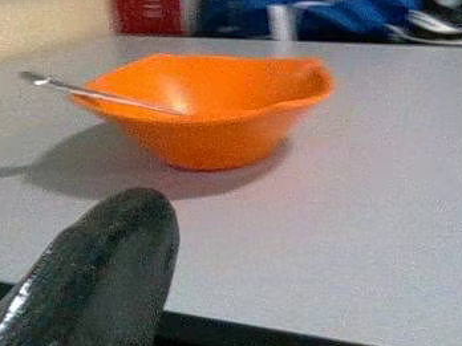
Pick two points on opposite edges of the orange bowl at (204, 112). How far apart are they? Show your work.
True span ≈ 13.9 cm
Edges: (89, 110), (300, 115)
Apparent span = √((300 − 89)² + (115 − 110)²) = 211 px
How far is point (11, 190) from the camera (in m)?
0.360
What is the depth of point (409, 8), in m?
0.912
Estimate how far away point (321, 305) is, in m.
0.244
